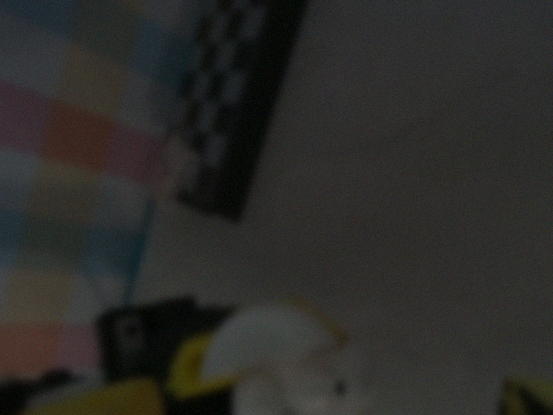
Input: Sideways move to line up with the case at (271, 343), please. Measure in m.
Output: 0.016m to the left
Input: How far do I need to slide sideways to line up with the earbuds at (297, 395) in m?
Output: 0.009m to the left
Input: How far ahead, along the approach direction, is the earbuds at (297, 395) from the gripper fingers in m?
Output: 0.020m
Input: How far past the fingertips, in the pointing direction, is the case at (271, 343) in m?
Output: 0.024m
